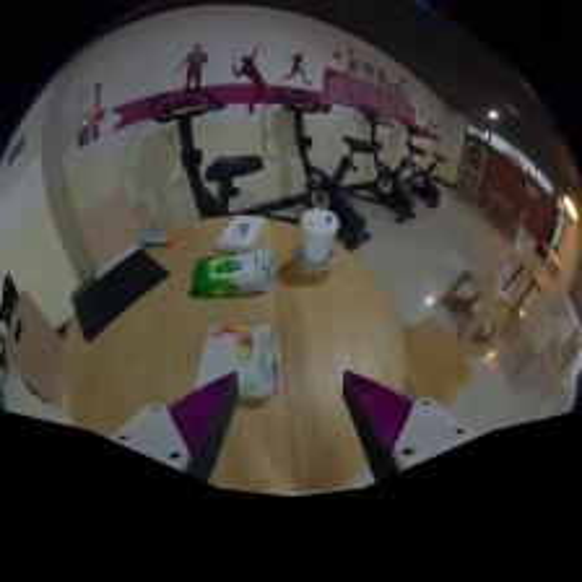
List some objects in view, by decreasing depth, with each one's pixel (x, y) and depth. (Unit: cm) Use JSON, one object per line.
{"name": "black exercise bike", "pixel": [419, 180], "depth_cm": 344.1}
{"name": "black exercise bike", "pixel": [388, 188], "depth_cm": 274.9}
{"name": "black exercise bike", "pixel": [323, 190], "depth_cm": 194.8}
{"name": "black exercise bike", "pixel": [203, 201], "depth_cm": 137.6}
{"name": "wooden chair", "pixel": [107, 229], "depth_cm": 103.8}
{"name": "wooden chair", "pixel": [437, 367], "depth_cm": 76.2}
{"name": "white box", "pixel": [240, 235], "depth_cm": 66.9}
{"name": "orange and blue packet", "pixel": [151, 240], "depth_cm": 65.8}
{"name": "green wet wipes pack", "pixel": [229, 274], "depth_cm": 52.2}
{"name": "white paper cup", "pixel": [318, 227], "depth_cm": 49.5}
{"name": "black folder", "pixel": [100, 302], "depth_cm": 46.2}

